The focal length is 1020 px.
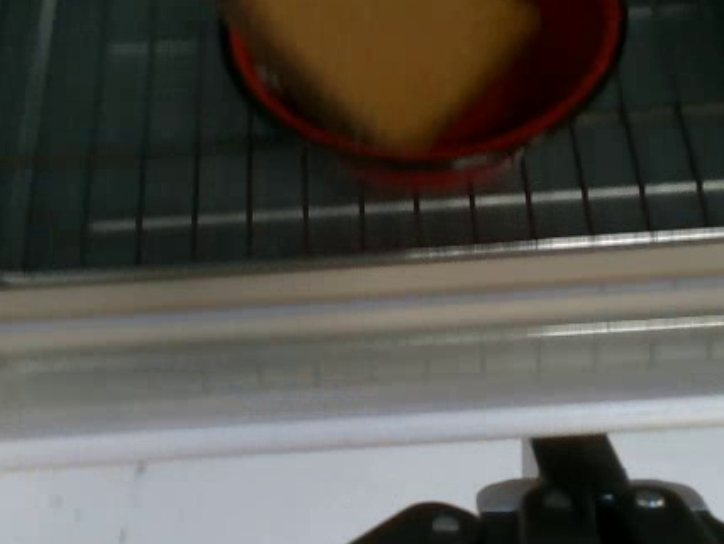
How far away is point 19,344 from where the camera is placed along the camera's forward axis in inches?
15.57

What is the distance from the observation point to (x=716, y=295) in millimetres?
385

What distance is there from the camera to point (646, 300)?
38.6 cm

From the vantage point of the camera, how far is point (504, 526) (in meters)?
0.14

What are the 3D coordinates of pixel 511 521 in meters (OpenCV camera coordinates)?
(0.020, 0.034, 0.139)

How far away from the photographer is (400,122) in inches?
14.67

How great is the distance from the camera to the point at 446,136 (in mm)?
377

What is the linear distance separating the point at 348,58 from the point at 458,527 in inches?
10.38

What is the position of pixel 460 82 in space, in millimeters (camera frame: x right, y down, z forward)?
(36, -70, 378)

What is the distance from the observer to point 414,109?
1.227 ft

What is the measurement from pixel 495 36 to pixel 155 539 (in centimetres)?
23.5

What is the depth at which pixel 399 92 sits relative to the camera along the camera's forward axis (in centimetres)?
37.3
